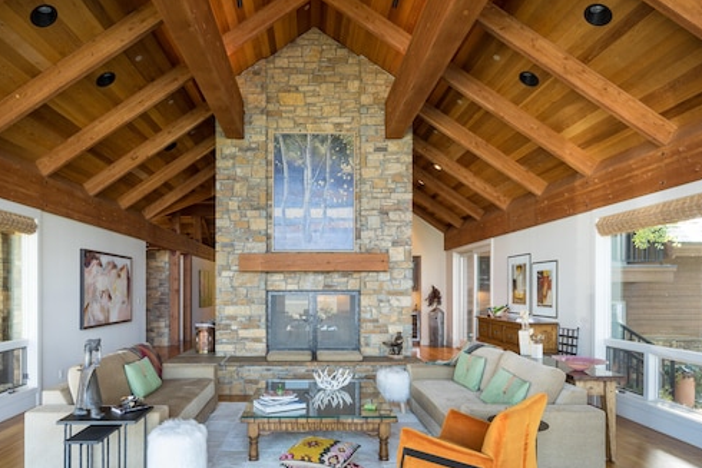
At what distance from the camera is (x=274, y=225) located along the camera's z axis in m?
7.63

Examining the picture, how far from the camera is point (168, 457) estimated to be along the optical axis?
3297 mm

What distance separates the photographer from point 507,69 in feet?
19.4

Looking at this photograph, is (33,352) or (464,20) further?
(33,352)

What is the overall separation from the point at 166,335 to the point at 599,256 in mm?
9456

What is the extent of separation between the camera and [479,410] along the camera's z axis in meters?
4.12

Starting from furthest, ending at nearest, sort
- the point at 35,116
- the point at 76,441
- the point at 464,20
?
1. the point at 35,116
2. the point at 464,20
3. the point at 76,441

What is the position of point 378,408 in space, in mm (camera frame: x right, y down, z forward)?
(235, 1510, 4433)

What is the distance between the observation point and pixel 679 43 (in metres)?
4.29

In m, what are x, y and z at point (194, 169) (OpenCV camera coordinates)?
(-3.03, -1.24, 9.75)

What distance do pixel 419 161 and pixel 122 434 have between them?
7.57 meters

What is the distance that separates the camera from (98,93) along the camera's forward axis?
18.5ft

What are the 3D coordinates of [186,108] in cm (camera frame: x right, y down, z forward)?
(-236, -180, 725)

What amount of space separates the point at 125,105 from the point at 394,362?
4.85 metres

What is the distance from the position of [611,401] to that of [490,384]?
0.95 metres

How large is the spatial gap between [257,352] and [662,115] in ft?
18.6

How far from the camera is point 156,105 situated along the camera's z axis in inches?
261

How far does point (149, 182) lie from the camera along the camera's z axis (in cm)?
857

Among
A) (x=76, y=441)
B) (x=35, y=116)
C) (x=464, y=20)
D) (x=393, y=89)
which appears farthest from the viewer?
(x=393, y=89)

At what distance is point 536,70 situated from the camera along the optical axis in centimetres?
563

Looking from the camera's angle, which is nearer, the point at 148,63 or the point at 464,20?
the point at 464,20

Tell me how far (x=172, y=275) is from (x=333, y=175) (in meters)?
6.31

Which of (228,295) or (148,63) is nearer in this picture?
(148,63)
